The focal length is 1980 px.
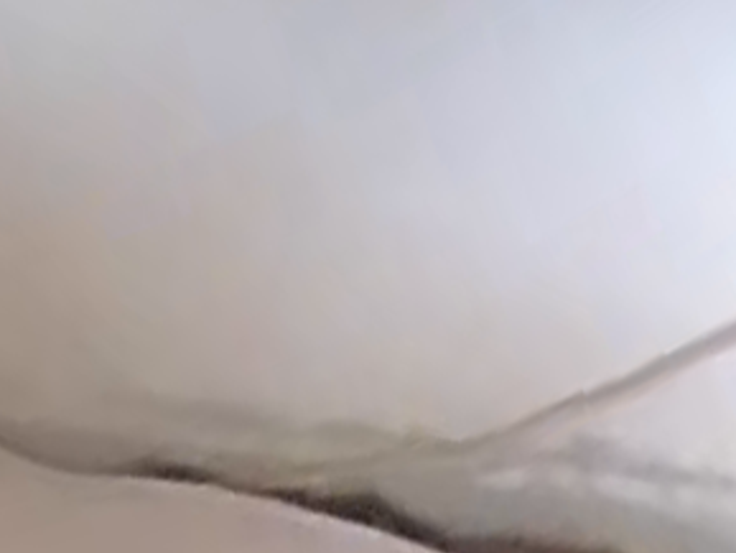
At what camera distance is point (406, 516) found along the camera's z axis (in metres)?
0.726

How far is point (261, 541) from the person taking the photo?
2.190ft

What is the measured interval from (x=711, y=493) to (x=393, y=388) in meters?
0.172

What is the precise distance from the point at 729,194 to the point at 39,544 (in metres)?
0.276

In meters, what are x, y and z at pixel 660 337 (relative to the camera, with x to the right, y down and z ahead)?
(0.114, 0.024, 0.767)

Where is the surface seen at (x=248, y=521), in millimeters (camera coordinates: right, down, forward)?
(-40, 82, 676)

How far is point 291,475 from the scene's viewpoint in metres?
0.730

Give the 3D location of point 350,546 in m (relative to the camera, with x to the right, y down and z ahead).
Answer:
(-0.006, 0.090, 0.664)

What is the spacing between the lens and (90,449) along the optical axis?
2.348 feet

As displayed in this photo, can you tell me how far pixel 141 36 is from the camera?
2.258 ft

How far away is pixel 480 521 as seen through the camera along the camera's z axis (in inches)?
28.74

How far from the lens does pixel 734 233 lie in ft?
2.412

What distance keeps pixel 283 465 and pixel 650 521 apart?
13.6cm

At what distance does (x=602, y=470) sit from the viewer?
715 mm

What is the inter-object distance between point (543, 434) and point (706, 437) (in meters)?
0.059

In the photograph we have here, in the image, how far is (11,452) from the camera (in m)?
0.693
